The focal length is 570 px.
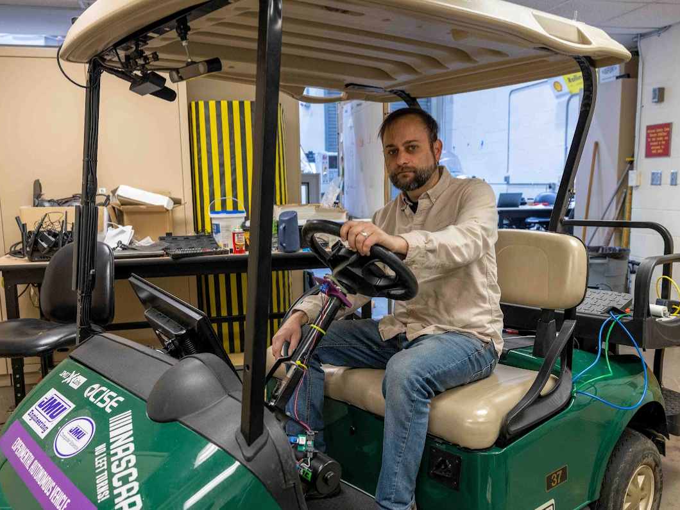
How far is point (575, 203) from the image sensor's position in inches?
275

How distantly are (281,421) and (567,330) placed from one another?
1.01m

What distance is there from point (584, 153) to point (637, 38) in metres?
1.38

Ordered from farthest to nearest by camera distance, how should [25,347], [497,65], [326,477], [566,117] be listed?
[566,117], [25,347], [497,65], [326,477]

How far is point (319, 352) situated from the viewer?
213 centimetres

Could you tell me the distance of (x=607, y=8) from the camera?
4.73 meters

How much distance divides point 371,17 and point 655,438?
2041mm

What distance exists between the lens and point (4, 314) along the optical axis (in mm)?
4217

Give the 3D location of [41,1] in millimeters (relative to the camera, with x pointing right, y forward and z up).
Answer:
(-2545, 4884, 2159)

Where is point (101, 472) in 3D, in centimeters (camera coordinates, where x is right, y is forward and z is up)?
(-50, 121, -46)

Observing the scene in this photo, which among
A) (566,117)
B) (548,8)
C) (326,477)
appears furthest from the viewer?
(566,117)

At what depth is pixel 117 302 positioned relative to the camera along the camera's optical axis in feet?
14.5

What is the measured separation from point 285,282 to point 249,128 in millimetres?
1272

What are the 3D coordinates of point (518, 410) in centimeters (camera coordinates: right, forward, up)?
(53, 170, -46)

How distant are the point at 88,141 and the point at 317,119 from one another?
1001 cm

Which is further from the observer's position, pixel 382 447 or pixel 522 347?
pixel 522 347

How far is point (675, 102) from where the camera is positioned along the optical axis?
5.16 meters

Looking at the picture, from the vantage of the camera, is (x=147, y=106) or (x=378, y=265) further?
(x=147, y=106)

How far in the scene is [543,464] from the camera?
70.1 inches

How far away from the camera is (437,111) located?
11.3m

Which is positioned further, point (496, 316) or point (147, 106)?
point (147, 106)

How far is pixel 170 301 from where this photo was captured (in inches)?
64.7

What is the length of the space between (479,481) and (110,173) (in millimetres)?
3585
